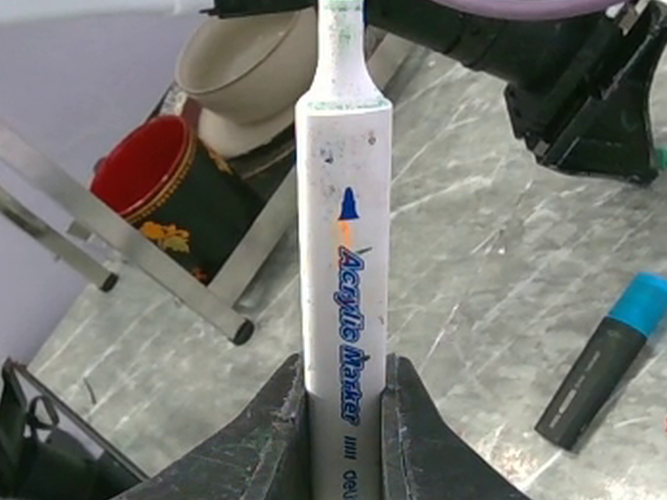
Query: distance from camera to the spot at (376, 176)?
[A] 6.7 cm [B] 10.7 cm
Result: [B] 10.7 cm
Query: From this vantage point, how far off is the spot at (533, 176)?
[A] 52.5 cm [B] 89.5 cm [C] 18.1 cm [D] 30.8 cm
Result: [A] 52.5 cm
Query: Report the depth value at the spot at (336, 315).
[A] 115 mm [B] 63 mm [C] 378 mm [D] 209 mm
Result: [A] 115 mm
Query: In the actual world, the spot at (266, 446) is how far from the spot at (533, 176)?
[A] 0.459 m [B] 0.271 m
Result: [A] 0.459 m
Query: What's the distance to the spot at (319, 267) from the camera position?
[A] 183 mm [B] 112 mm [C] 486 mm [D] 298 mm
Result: [B] 112 mm
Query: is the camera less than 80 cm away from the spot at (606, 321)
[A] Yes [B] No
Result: [A] Yes
